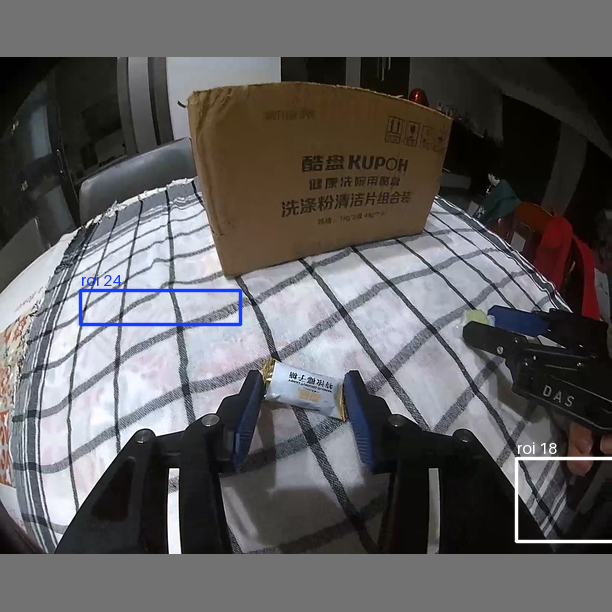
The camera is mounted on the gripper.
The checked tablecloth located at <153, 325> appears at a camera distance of 6.3 inches.
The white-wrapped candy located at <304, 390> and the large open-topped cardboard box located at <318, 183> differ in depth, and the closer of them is the white-wrapped candy.
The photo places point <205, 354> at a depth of 5.7 inches.
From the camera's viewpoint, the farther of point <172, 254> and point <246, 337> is point <172, 254>.
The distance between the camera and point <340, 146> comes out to 5.3 inches.
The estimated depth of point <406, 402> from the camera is 4.8 inches.
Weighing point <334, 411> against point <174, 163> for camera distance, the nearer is point <334, 411>.
